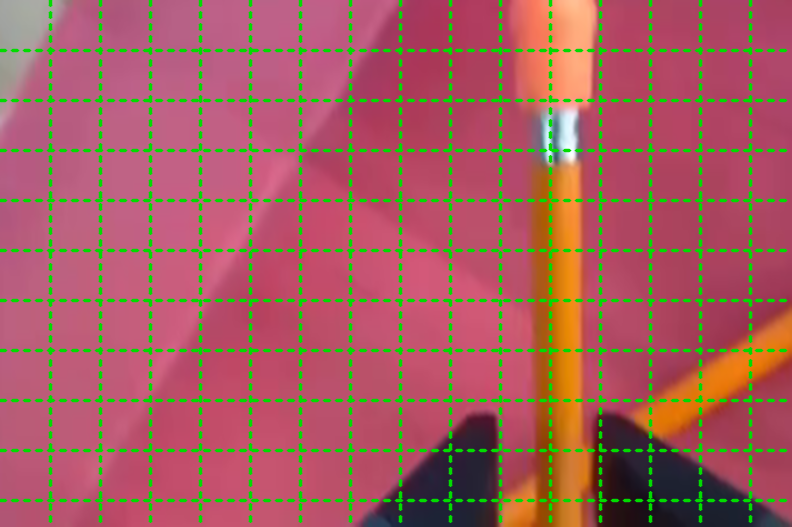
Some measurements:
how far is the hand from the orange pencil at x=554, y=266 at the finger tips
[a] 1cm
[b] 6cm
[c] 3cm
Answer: [c]
